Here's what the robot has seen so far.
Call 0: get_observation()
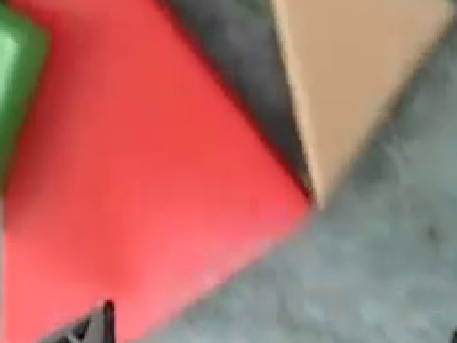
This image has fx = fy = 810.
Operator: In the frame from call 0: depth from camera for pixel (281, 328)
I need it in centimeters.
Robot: 14.6 cm.
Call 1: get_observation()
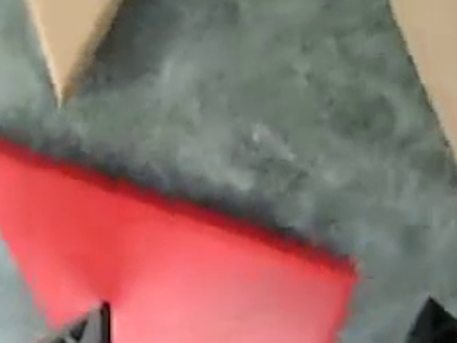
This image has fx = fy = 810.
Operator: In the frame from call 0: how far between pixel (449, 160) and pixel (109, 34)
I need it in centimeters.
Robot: 6.1 cm.
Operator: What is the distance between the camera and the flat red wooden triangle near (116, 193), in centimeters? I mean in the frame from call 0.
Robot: 14.8 cm.
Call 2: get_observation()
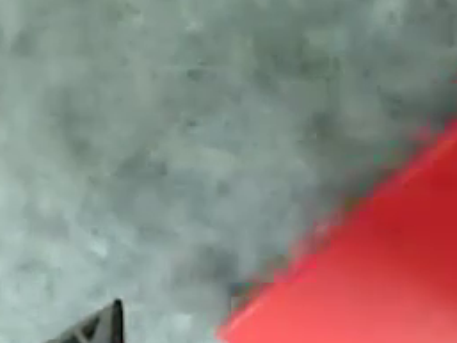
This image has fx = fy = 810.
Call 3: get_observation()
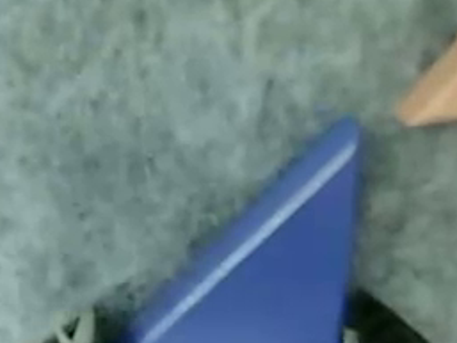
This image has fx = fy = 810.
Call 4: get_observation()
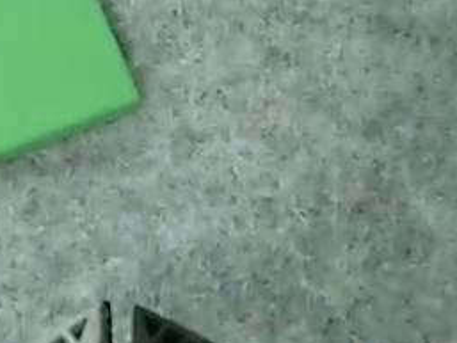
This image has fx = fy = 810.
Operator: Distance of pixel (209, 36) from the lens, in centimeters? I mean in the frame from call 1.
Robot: 12.8 cm.
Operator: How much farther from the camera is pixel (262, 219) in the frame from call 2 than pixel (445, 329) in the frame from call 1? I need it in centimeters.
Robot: 2.6 cm.
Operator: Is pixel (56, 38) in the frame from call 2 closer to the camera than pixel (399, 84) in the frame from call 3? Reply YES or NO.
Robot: NO.
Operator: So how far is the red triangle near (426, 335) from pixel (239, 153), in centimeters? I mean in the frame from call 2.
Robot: 4.4 cm.
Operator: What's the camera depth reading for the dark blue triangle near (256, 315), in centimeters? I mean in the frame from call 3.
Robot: 10.9 cm.
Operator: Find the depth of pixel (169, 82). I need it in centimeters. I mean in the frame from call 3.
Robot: 10.3 cm.
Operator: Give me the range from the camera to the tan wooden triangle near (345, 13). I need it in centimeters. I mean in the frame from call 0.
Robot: 13.0 cm.
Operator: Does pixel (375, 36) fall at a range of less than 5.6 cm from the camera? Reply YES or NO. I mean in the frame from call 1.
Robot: NO.
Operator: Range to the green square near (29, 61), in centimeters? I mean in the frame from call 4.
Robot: 17.2 cm.
